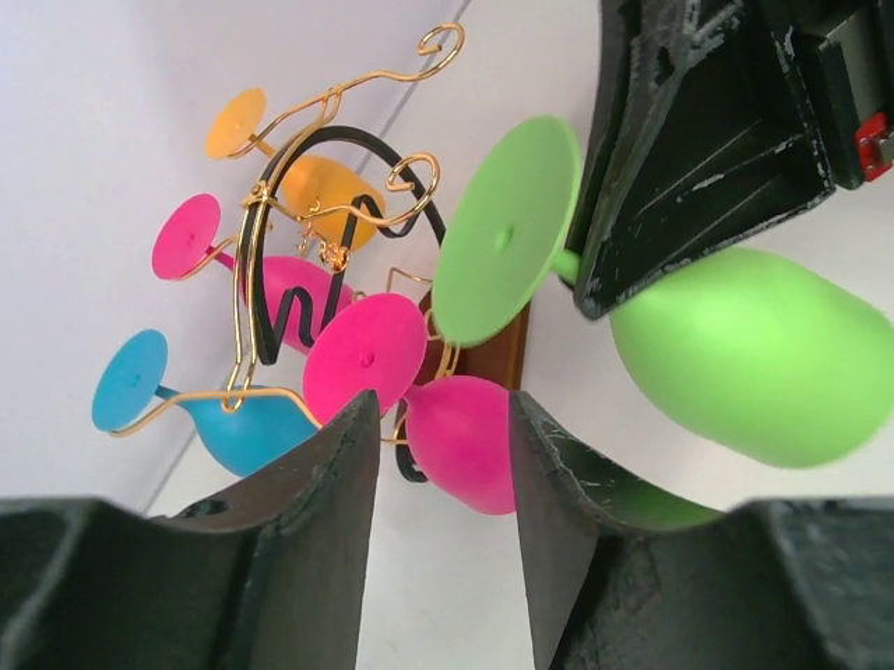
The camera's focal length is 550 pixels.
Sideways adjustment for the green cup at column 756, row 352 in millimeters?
109mm to the right
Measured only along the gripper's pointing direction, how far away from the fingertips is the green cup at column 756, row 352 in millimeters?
~34mm
